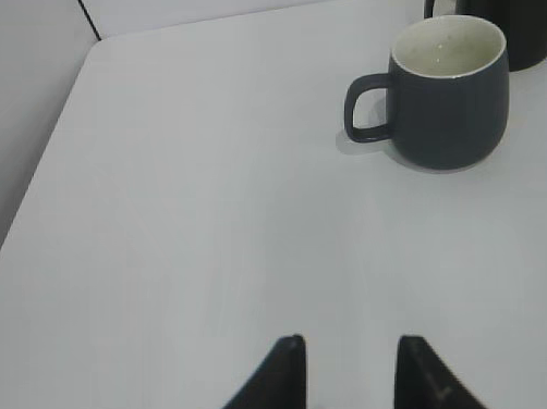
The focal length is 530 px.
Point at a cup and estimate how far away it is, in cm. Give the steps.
Location: (446, 82)
Edge pixels: (348, 92), (508, 92)
Apparent size = 508 − 348 = 160 px
Actual size ≈ 11.2 cm
Depth = focal length × actual size / apparent size = 530 × 11.2 / 160 = 37.1 cm
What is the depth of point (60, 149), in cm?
48.4
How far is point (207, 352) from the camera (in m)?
0.33
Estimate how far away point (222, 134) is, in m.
0.47
